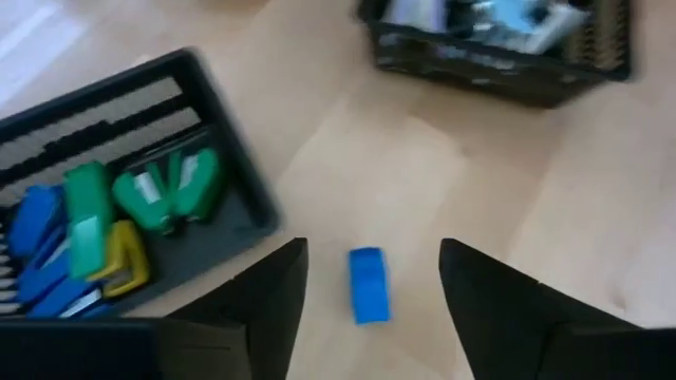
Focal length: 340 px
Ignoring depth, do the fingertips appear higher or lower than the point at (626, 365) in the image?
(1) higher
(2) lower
1
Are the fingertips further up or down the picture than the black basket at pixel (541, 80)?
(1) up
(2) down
2
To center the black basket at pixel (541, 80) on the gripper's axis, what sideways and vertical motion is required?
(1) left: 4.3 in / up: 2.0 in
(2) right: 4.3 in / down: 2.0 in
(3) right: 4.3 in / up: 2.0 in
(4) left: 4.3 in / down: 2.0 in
3
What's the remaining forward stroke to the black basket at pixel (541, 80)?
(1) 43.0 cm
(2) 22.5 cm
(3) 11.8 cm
3
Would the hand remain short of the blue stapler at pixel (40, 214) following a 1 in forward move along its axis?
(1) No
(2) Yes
2
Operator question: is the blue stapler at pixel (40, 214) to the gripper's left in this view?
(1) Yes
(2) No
1
